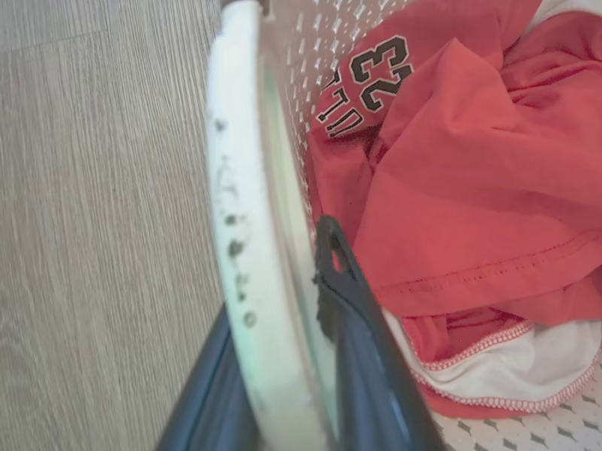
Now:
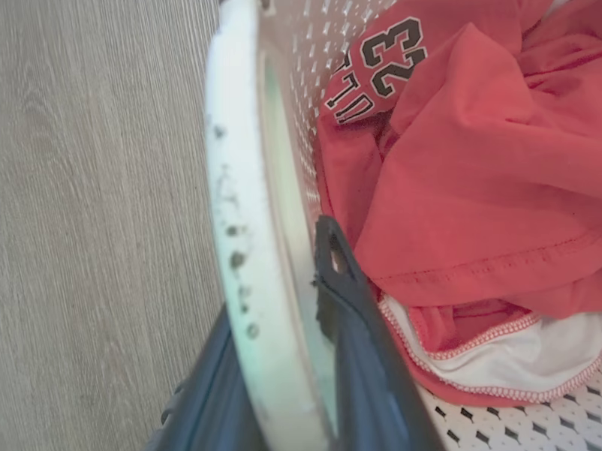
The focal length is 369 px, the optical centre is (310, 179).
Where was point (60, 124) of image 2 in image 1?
[42, 368]
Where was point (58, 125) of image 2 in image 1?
[40, 369]
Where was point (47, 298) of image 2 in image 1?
out of view
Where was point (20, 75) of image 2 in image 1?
out of view
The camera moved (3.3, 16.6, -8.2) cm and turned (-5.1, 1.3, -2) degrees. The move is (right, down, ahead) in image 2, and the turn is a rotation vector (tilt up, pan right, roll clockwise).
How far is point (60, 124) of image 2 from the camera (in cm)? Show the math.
In image 1: (42, 368)
Lens distortion: too large to triangulate
Estimated depth ≈ 35.9 cm
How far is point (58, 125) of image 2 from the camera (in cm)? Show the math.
In image 1: (40, 369)
Lens distortion: too large to triangulate
Estimated depth ≈ 35.9 cm
